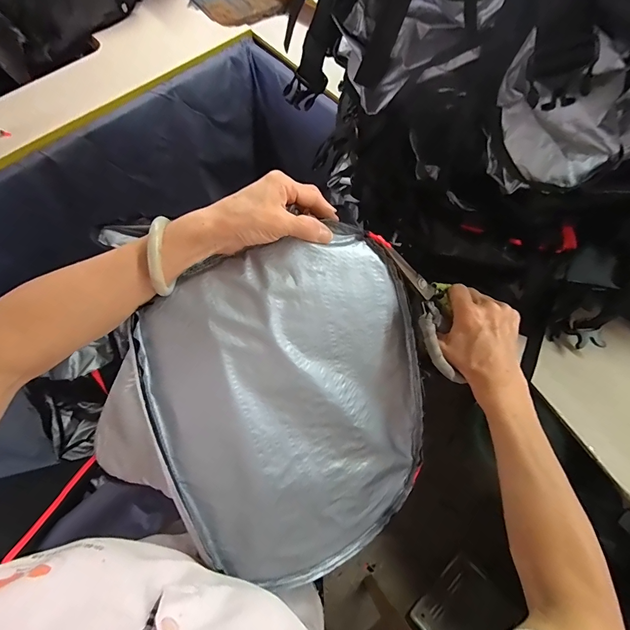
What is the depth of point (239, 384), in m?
0.36
